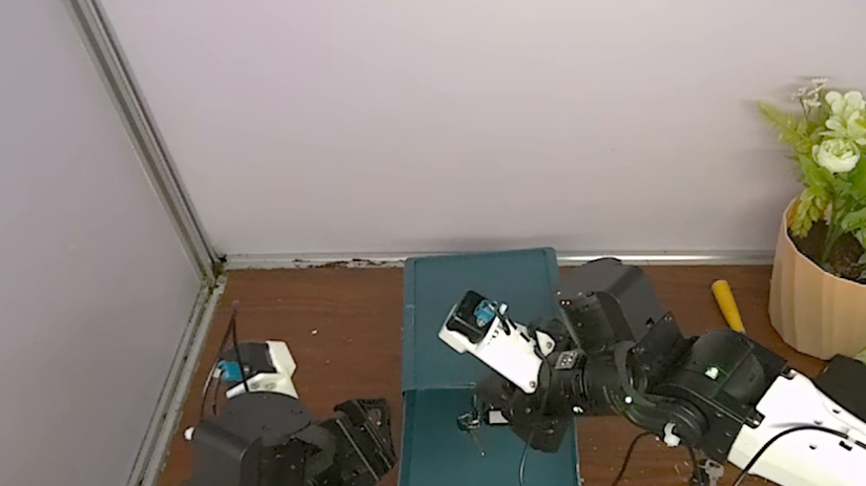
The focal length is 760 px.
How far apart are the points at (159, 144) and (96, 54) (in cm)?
15.3
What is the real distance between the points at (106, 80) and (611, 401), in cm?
81.5
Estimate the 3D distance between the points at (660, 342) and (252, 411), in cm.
28.2
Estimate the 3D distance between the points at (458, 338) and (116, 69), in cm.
68.3
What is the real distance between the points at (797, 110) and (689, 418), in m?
0.62
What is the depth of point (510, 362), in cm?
62.3
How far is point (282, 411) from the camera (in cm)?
49.8
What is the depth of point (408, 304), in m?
0.89
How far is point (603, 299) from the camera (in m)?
0.53
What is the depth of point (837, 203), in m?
0.98
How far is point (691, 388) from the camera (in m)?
0.50
